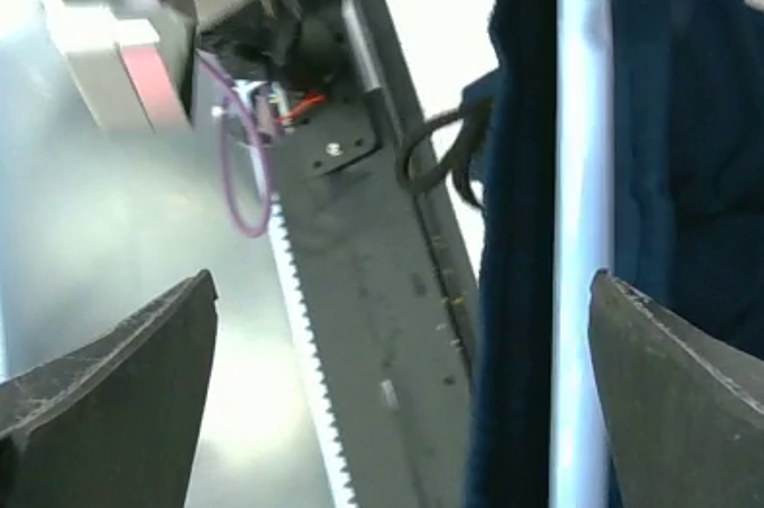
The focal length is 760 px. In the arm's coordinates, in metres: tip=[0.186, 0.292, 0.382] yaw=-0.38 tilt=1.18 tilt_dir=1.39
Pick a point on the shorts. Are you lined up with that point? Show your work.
Shorts: at (728, 210)
Going straight down, the gripper lands at: (504, 322)
Error right in the image ~ 0.047 m
Error up in the image ~ 0.073 m
Image right, in the arm's axes = (cos(yaw), sin(yaw)) = (cos(-0.38), sin(-0.38)) = (0.929, -0.371)
Image up, in the arm's axes = (-sin(yaw), cos(yaw)) = (0.371, 0.929)
Move = error right * image right + error up * image up = 0.047 * (0.929, -0.371) + 0.073 * (0.371, 0.929) = (0.071, 0.050) m
Goal = tip + move = (0.186, 0.292) + (0.071, 0.050) = (0.257, 0.342) m
Length of the move = sqrt(0.071**2 + 0.050**2) = 0.087 m
Lined up (within 0.02 m)? 0.087 >= 0.02, so no
